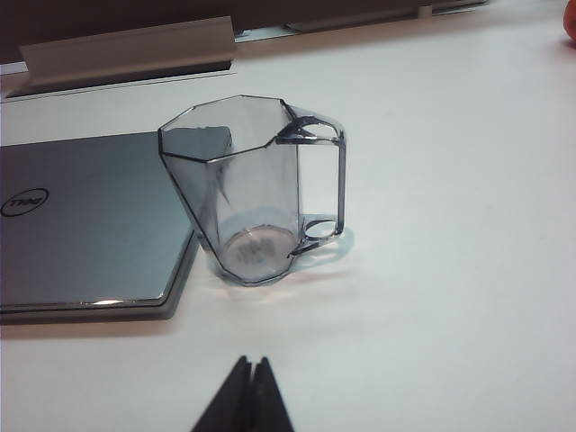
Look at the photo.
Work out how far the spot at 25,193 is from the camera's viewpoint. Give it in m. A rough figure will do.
0.37
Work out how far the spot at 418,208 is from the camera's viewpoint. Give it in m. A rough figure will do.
0.31
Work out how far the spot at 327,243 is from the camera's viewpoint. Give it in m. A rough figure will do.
0.28
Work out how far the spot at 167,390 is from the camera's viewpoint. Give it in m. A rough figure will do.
0.22
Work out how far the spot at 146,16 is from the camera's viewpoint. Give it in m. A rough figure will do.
0.69
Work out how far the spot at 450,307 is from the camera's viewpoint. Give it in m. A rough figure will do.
0.24
